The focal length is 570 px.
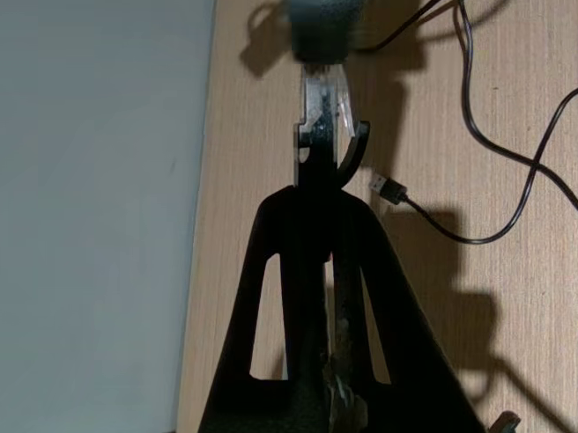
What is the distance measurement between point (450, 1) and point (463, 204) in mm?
163

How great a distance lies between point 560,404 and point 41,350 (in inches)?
13.60

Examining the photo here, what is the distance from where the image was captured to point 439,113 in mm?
439

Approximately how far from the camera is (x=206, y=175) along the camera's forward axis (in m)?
0.563

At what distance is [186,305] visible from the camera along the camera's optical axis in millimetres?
531

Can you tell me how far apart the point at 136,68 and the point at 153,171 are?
89 mm

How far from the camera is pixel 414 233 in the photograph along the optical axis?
0.430m

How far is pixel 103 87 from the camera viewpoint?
456mm

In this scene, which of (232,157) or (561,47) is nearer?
(561,47)

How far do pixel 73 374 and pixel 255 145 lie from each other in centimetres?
25.5

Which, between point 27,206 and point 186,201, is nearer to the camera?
point 27,206

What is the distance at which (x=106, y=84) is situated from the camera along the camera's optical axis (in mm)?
458

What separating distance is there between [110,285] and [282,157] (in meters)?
0.186

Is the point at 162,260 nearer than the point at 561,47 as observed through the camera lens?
No

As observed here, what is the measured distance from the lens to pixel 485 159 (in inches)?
16.20

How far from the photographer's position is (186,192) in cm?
53.9

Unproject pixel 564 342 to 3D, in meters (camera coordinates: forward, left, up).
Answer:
(0.358, -0.169, -0.078)

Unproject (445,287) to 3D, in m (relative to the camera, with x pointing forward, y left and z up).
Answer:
(0.407, -0.109, -0.050)

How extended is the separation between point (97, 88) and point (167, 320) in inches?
8.23

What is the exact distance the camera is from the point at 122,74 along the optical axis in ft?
1.556

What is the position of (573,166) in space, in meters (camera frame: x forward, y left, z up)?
(0.379, -0.183, 0.032)
